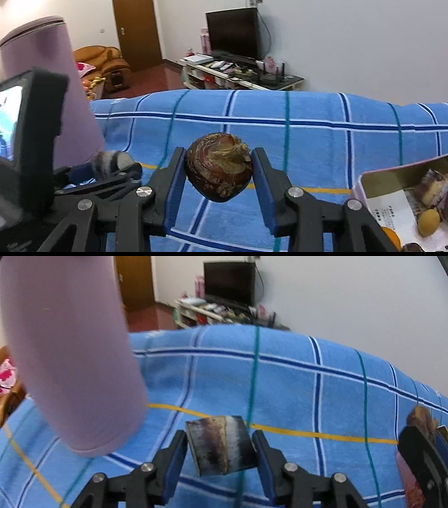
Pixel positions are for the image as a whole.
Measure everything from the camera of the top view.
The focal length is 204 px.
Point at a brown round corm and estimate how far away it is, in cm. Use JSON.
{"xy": [219, 176], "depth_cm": 10.1}
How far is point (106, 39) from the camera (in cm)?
369.4
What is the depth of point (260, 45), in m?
1.697
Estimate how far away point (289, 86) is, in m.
1.433
